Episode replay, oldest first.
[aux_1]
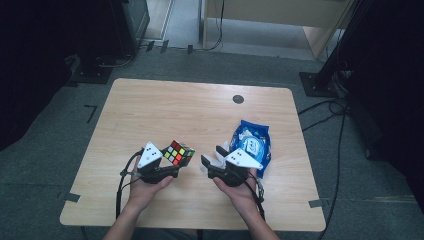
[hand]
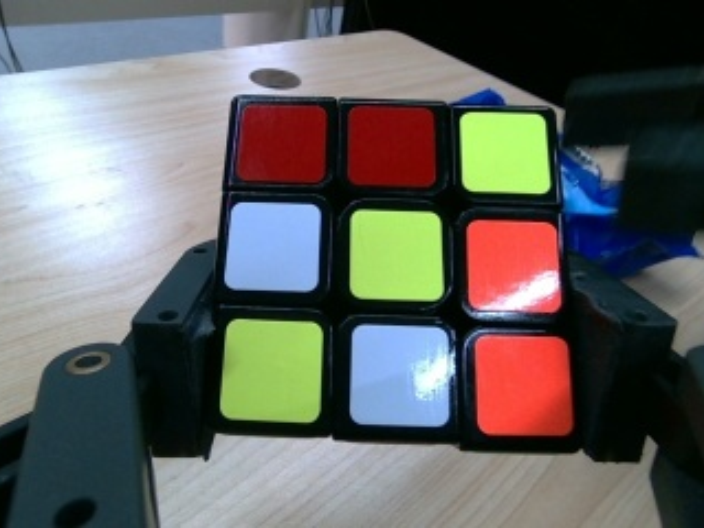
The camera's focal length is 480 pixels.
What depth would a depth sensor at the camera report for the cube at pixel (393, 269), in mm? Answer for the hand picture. Approximately 87 mm.
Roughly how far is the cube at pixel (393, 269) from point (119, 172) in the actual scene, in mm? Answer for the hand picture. Approximately 272 mm.
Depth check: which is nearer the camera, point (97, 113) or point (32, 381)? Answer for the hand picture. Point (32, 381).
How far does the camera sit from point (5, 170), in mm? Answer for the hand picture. Approximately 282 mm.
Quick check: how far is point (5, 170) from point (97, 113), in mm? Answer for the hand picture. Approximately 92 mm.
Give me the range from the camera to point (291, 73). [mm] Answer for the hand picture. Approximately 468 mm.
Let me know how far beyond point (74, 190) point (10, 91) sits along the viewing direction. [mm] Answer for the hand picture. Approximately 74 mm.
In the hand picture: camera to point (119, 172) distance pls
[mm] Approximately 300 mm.
